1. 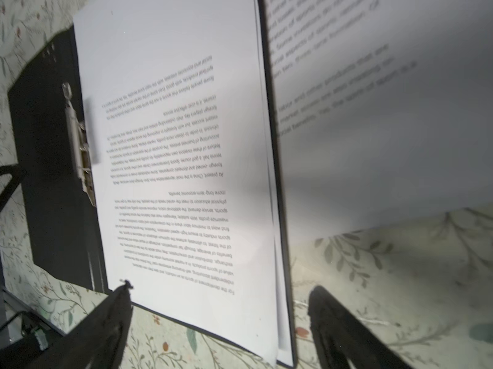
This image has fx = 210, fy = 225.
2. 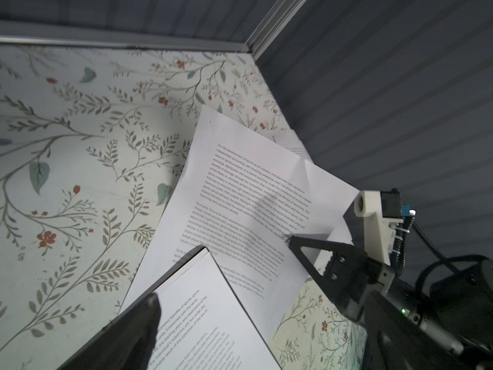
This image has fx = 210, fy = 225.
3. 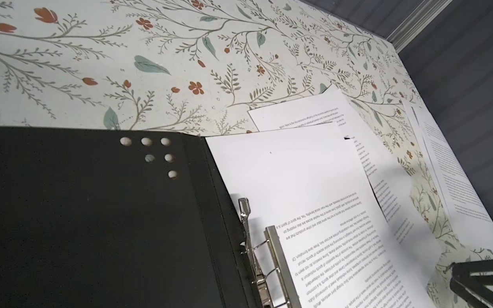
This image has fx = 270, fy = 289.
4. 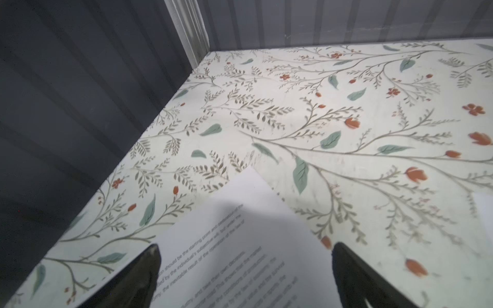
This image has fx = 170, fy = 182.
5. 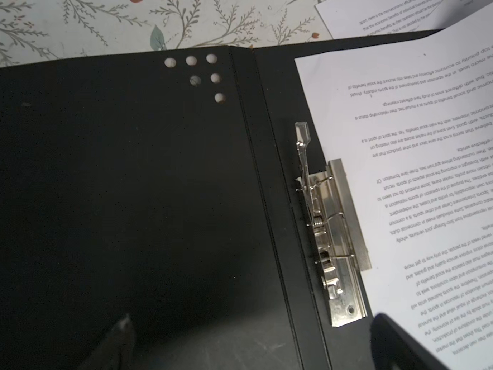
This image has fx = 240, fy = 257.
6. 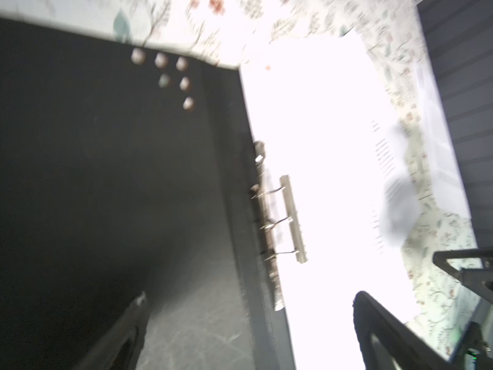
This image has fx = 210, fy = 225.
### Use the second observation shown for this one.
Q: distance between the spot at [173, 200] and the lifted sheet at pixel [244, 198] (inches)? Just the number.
3.8

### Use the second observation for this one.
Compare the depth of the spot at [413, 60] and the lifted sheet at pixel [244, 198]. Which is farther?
spot at [413, 60]

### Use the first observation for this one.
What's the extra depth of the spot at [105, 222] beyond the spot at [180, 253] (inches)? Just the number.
1.8

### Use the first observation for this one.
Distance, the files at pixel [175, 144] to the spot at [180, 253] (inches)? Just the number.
3.5

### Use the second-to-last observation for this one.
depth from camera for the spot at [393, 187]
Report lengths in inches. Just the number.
7.4

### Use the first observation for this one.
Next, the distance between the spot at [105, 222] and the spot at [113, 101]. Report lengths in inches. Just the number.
5.0

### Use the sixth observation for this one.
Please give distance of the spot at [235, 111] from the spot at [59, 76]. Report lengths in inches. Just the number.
4.5

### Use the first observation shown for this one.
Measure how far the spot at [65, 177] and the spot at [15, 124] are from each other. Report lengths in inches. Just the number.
7.9

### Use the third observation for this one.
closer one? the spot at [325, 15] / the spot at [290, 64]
spot at [290, 64]

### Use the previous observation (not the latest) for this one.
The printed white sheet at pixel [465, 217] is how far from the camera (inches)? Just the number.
7.6

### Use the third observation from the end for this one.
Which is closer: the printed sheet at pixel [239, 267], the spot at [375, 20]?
printed sheet at pixel [239, 267]

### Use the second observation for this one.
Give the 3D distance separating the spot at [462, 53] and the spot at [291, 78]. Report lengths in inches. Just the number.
13.9

